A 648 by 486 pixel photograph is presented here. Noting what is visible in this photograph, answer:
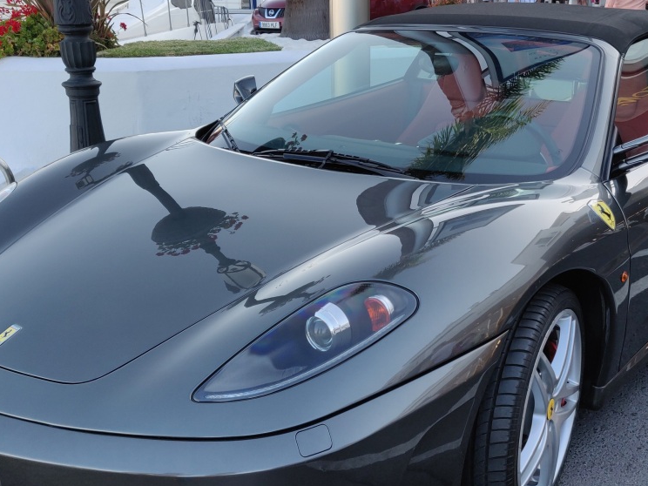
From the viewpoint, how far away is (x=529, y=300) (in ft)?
6.88

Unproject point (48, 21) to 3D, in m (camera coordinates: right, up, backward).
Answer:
(-2.10, 1.69, -6.93)

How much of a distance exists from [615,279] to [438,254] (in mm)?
683

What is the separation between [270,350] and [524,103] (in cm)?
137

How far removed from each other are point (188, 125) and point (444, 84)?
12.4 feet

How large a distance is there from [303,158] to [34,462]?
1.34 metres

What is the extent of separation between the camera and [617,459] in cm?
262

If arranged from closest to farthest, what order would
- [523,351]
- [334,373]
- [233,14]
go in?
[334,373]
[523,351]
[233,14]

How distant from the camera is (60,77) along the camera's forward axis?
6.25 m

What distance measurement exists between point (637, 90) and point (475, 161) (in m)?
0.78

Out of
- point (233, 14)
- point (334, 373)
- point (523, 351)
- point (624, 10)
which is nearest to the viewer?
point (334, 373)

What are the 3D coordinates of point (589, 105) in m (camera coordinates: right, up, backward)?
(0.82, 0.43, -2.65)

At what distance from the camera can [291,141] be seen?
290cm

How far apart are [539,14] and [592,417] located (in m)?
1.46

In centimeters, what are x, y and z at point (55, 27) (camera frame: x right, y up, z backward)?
(-204, 164, -690)

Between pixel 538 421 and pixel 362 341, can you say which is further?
pixel 538 421

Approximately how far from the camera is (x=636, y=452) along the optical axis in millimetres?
2656

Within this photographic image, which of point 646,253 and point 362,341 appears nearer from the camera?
point 362,341

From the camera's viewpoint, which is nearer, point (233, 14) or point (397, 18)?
point (397, 18)

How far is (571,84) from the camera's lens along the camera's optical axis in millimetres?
2727

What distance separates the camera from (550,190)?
2.40 metres

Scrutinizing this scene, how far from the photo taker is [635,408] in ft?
9.63

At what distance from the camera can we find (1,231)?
8.41ft
